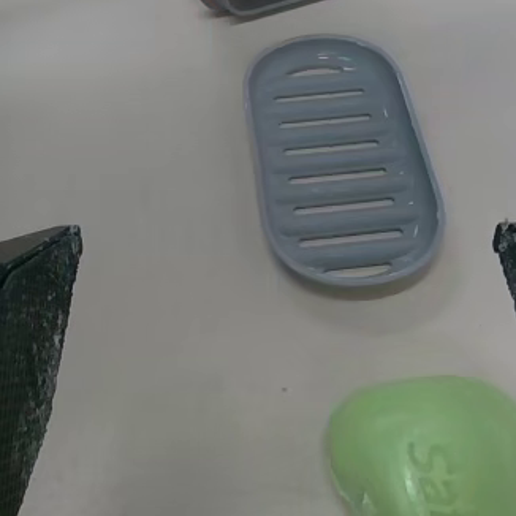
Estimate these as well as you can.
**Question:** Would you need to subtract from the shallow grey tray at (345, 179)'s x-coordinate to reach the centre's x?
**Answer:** Yes.

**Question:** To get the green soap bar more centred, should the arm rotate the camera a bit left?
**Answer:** No.

